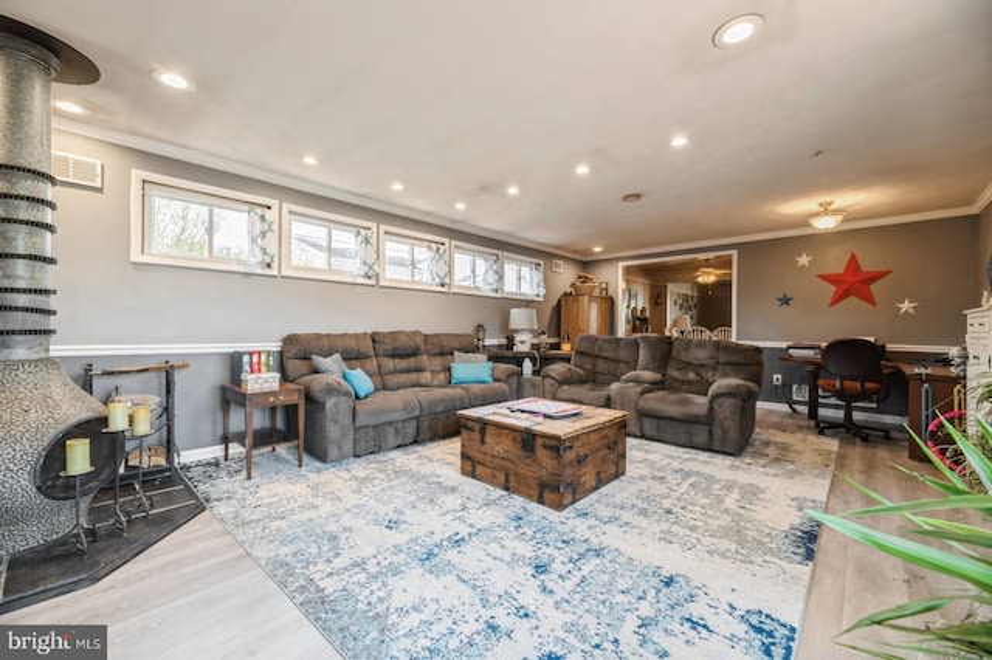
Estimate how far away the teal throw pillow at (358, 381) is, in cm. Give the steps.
Edge pixels: (347, 368), (366, 398)
Actual size ≈ 31.2 cm
Apparent size = √((366 − 347)² + (398 − 368)²) = 36 px
Focal length ≈ 440 px
Distance from the camera = focal length × actual size ÷ apparent size = 440 × 31.2 ÷ 36 = 381.3 cm
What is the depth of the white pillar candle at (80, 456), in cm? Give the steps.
Edge pixels: (78, 437), (78, 475)
Actual size ≈ 16.5 cm
Apparent size = 475 − 437 = 38 px
Distance from the camera = focal length × actual size ÷ apparent size = 440 × 16.5 ÷ 38 = 191.1 cm
